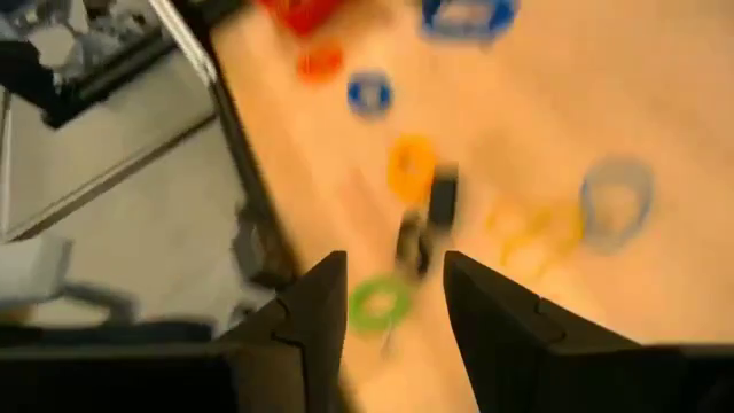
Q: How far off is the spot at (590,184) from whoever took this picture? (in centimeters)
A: 30.6 cm, roughly.
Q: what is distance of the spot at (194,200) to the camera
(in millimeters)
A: I'd say 1584 mm.
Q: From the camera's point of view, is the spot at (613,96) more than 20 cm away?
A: Yes.
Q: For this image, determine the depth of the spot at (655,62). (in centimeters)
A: 33.3 cm or so.
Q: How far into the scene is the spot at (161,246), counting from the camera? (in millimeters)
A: The depth is 1536 mm.
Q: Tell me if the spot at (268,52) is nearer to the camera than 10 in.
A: No.
